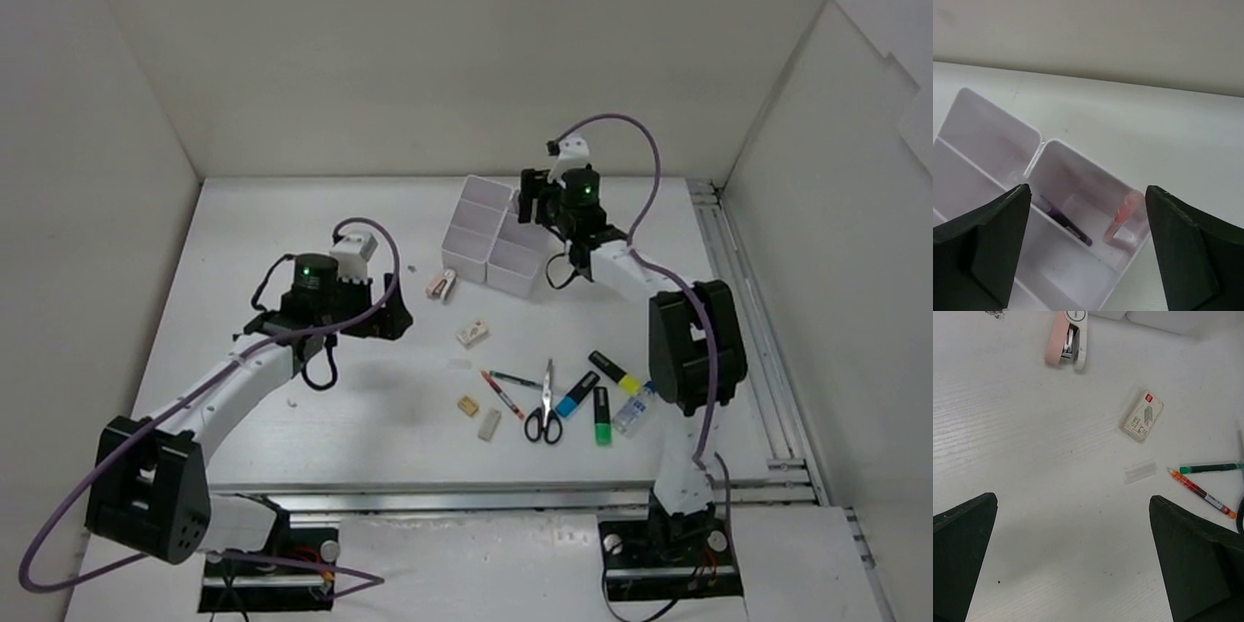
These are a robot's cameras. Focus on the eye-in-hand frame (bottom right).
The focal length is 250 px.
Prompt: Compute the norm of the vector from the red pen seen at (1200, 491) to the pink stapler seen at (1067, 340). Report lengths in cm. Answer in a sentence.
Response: Measured point to point, the red pen seen at (1200, 491) and the pink stapler seen at (1067, 340) are 24.1 centimetres apart.

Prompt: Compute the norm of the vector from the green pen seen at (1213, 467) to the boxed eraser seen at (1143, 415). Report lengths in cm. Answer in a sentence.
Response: Measured point to point, the green pen seen at (1213, 467) and the boxed eraser seen at (1143, 415) are 12.4 centimetres apart.

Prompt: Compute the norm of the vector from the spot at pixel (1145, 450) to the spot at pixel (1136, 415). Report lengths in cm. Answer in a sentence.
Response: Measured point to point, the spot at pixel (1145, 450) and the spot at pixel (1136, 415) are 4.5 centimetres apart.

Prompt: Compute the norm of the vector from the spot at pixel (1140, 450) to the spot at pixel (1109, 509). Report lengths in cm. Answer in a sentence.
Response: Measured point to point, the spot at pixel (1140, 450) and the spot at pixel (1109, 509) are 8.1 centimetres apart.

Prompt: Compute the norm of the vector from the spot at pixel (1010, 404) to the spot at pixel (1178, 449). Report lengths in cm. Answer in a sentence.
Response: Measured point to point, the spot at pixel (1010, 404) and the spot at pixel (1178, 449) are 21.0 centimetres apart.

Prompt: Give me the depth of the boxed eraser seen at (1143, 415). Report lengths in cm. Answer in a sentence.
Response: Measured from the camera, the boxed eraser seen at (1143, 415) is 29.4 centimetres away.

